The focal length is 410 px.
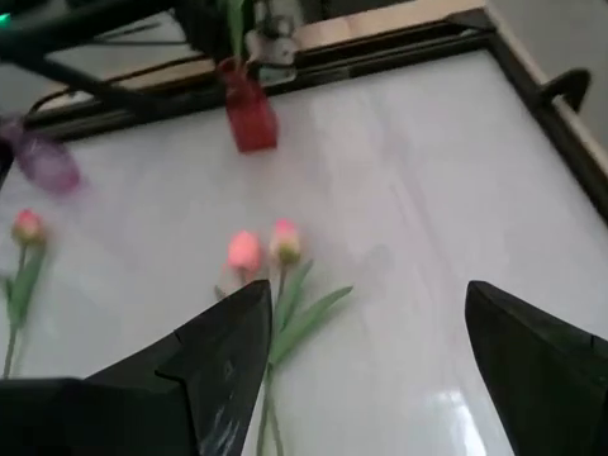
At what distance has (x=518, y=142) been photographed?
0.469 metres

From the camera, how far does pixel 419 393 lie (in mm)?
334

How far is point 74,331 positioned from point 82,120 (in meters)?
0.362

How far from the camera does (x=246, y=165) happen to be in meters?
0.542

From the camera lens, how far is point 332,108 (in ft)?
1.892

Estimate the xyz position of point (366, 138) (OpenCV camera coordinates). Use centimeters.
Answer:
(8.2, -11.6, 52.6)

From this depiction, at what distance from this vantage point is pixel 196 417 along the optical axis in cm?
6.3

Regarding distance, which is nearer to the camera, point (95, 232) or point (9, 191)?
point (95, 232)

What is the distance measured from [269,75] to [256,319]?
1.880 ft

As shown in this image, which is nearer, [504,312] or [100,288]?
[504,312]

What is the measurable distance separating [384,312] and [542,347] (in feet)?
1.050

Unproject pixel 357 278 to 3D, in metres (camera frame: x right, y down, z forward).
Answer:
(0.055, 0.050, 0.409)

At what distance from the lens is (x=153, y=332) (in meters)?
0.422

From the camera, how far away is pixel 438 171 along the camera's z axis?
470mm

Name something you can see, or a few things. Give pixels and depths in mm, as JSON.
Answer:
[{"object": "red vase", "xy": [250, 120], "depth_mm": 526}]

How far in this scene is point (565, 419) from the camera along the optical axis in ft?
0.211

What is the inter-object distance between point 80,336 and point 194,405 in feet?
1.446

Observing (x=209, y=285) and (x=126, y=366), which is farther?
(x=209, y=285)
